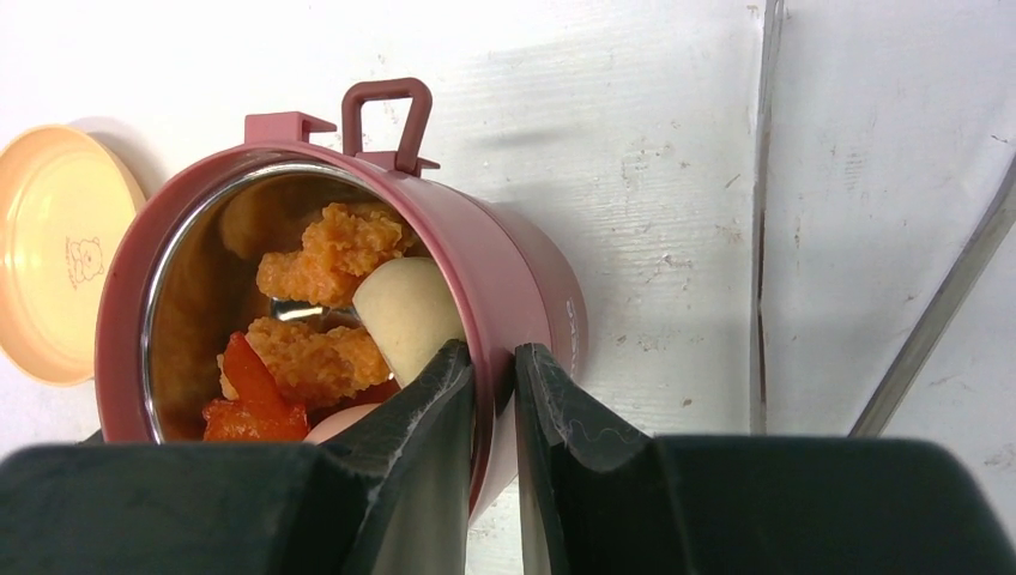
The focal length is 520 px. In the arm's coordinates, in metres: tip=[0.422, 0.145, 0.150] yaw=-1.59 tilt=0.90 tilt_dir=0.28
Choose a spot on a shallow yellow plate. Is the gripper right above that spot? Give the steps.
Shallow yellow plate: at (72, 198)
Spot straight below the gripper: (555, 326)
Error right in the image ~ -0.417 m
Error up in the image ~ 0.082 m
Image right, in the arm's axes = (cos(yaw), sin(yaw)) = (cos(-1.59), sin(-1.59)) = (-0.019, -1.000)
Image up, in the arm's axes = (-sin(yaw), cos(yaw)) = (1.000, -0.019)
Move = error right * image right + error up * image up = -0.417 * (-0.019, -1.000) + 0.082 * (1.000, -0.019) = (0.090, 0.415) m
Goal = tip + move = (0.422, 0.145) + (0.090, 0.415) = (0.512, 0.560) m
Length of the move = sqrt(0.090**2 + 0.415**2) = 0.425 m
Lined up (within 0.02 m)? 0.425 >= 0.02, so no
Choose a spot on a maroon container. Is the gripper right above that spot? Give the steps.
Maroon container: at (177, 298)
Spot straight below the gripper: (555, 326)
Error right in the image ~ -0.124 m
Error up in the image ~ 0.013 m
Image right, in the arm's axes = (cos(yaw), sin(yaw)) = (cos(-1.59), sin(-1.59)) = (-0.019, -1.000)
Image up, in the arm's axes = (-sin(yaw), cos(yaw)) = (1.000, -0.019)
Move = error right * image right + error up * image up = -0.124 * (-0.019, -1.000) + 0.013 * (1.000, -0.019) = (0.015, 0.124) m
Goal = tip + move = (0.422, 0.145) + (0.015, 0.124) = (0.437, 0.269) m
Length of the move = sqrt(0.015**2 + 0.124**2) = 0.125 m
Lined up (within 0.02 m)? 0.125 >= 0.02, so no
